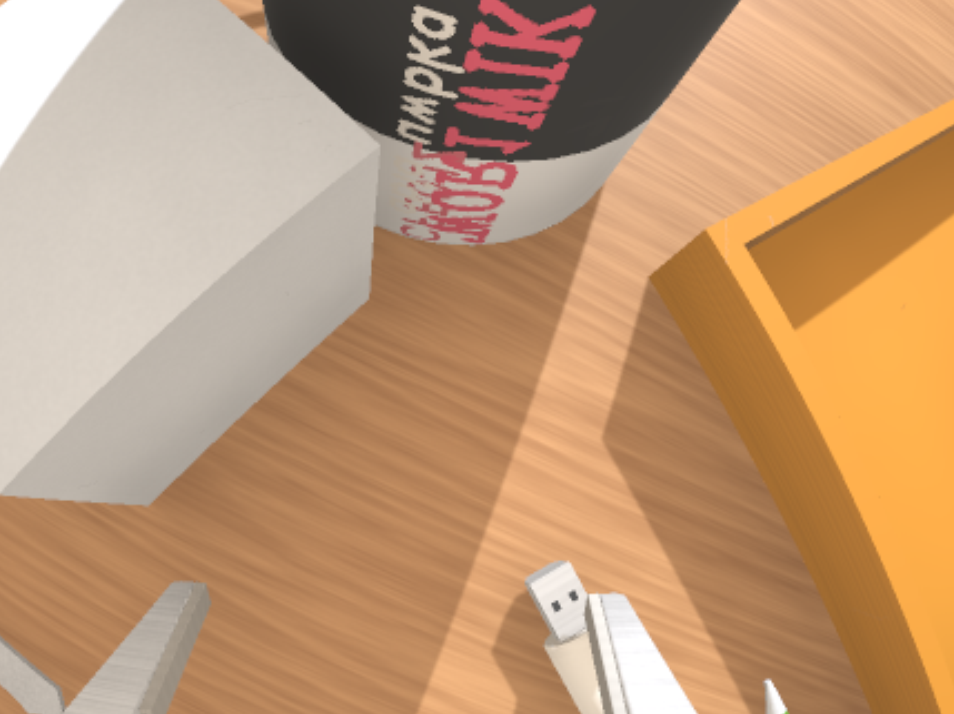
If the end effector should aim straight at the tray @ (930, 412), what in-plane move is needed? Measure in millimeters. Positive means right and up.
[125, 14]
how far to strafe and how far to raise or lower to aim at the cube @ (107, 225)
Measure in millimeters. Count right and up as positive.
[-27, 65]
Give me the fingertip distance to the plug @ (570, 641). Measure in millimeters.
31
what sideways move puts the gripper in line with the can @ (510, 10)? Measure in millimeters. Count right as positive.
16
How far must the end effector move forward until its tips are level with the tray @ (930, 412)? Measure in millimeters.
41
